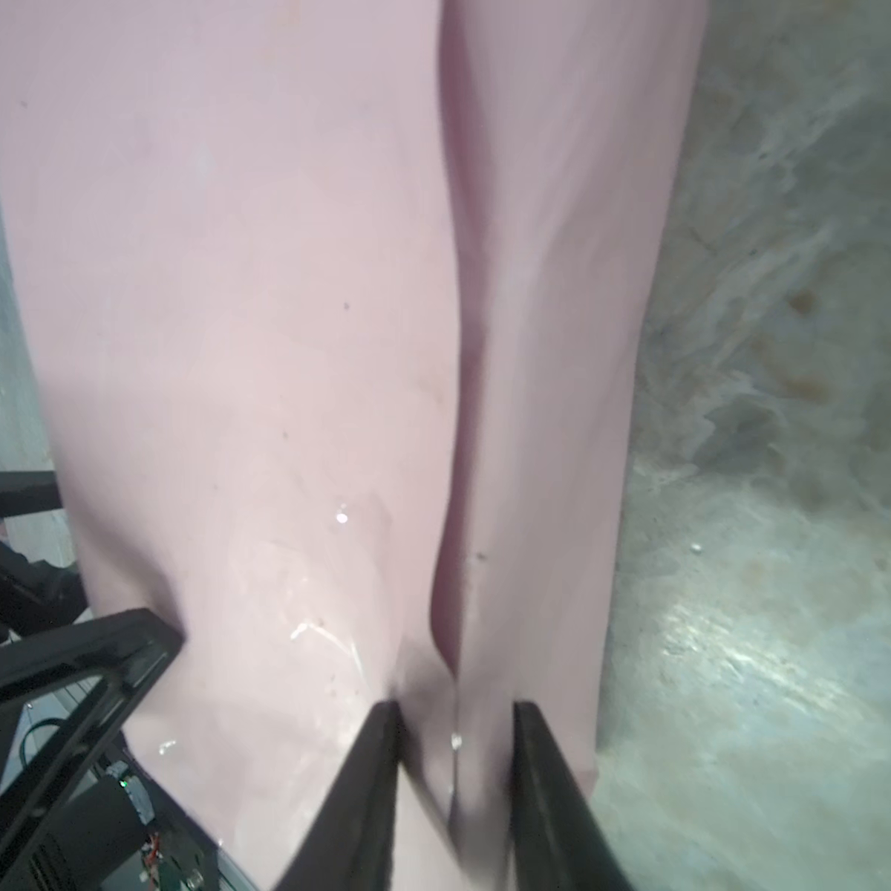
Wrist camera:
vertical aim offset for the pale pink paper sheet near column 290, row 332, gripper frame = up: 6.7 centimetres
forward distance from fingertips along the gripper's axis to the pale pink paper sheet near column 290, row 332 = 1.6 centimetres
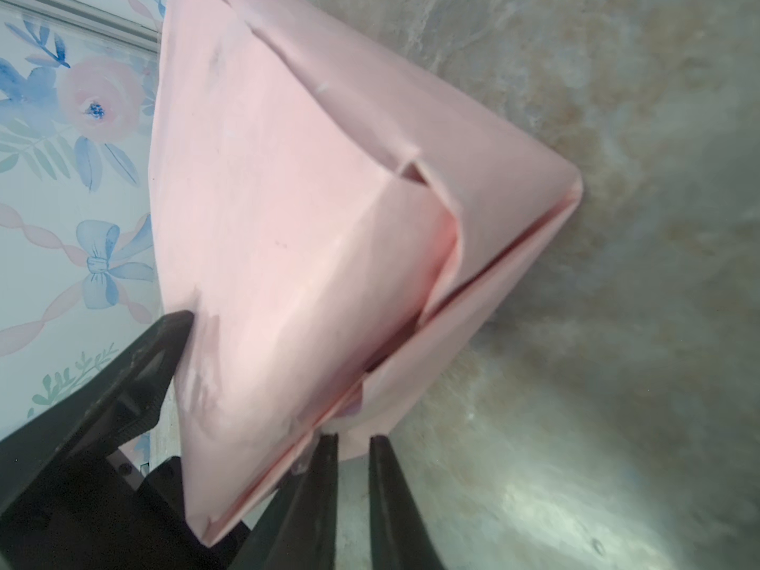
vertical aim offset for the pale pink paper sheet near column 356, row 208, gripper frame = up: 6.6 centimetres
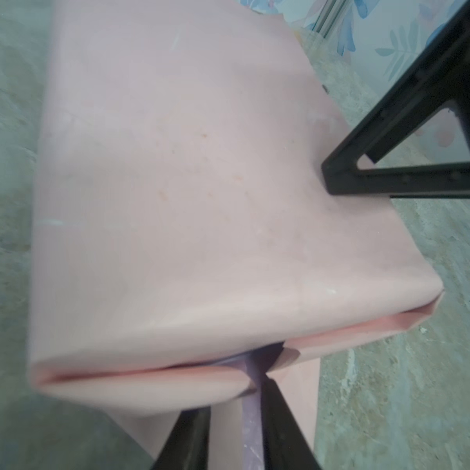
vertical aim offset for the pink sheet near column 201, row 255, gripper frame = up: 4.9 centimetres
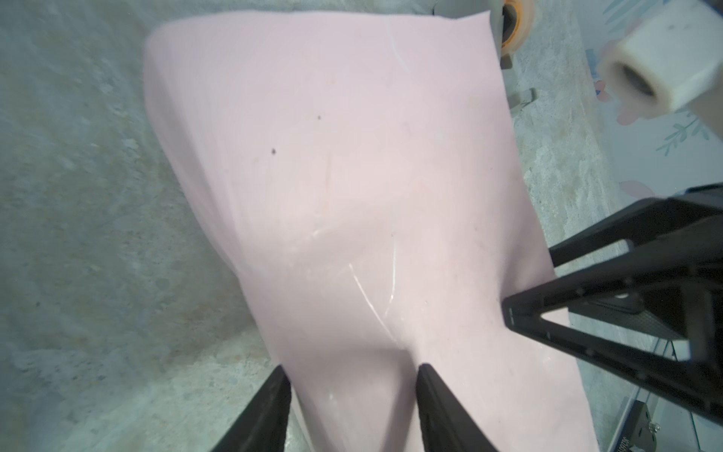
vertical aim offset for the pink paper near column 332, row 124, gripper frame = up: 8.0 centimetres
